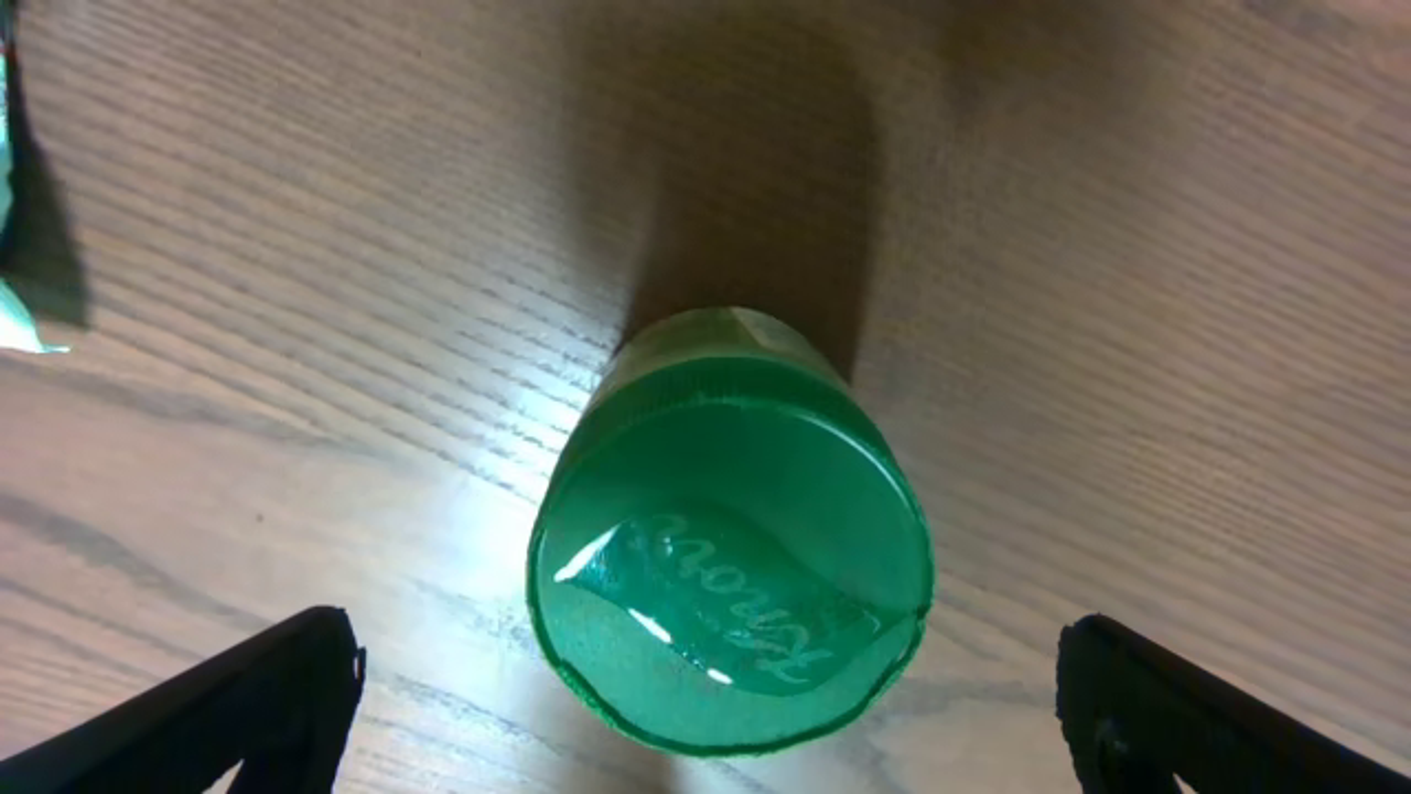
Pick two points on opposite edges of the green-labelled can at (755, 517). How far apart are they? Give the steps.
Real span ~ 6.3 cm
Opposite edges: (574, 687), (866, 414)
Apparent span = sqrt((866 - 574)**2 + (687 - 414)**2) = 400 px
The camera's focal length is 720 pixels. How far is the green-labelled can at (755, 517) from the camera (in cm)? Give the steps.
Depth = focal length * real span / apparent span = 720 * 6.3 / 400 = 11.3 cm
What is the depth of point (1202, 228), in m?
0.181
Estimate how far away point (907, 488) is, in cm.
10.8
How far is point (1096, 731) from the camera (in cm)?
8.6
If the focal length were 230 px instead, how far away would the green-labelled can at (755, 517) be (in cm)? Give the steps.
Depth = focal length * real span / apparent span = 230 * 6.3 / 400 = 3.6 cm
